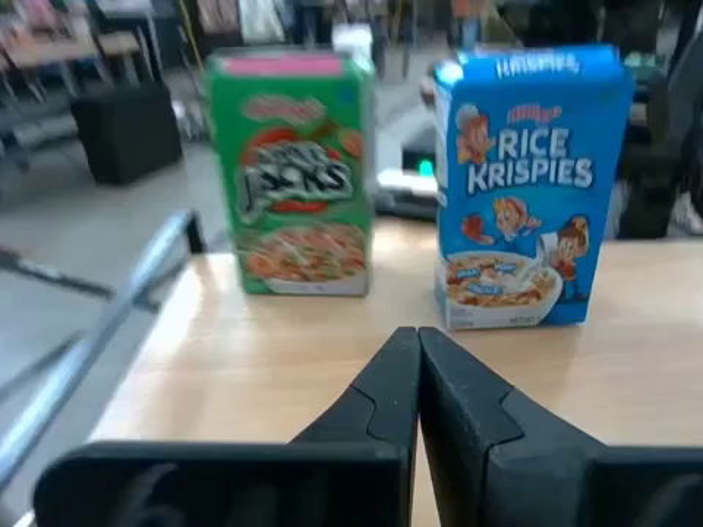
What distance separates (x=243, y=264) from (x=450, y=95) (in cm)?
14.4

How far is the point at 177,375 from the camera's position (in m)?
0.225

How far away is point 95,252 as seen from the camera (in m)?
2.421

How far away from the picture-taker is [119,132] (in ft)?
10.169

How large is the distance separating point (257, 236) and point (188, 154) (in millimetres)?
3824

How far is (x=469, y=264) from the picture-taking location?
0.741ft

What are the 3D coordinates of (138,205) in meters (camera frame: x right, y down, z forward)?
(-1.288, -0.351, 2.947)

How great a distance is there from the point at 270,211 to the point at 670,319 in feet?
0.726

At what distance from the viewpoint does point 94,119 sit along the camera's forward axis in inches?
120.05

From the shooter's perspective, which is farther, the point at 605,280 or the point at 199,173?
the point at 199,173

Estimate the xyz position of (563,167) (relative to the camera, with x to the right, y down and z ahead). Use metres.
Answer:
(0.093, -0.042, 0.203)

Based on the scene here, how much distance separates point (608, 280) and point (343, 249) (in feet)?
0.537

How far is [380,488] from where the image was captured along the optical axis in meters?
0.035

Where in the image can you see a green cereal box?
(290, 173)

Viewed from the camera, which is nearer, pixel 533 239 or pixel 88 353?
pixel 88 353

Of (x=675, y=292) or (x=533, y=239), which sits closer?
(x=533, y=239)

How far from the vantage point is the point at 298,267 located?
26.6 cm

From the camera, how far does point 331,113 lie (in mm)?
220
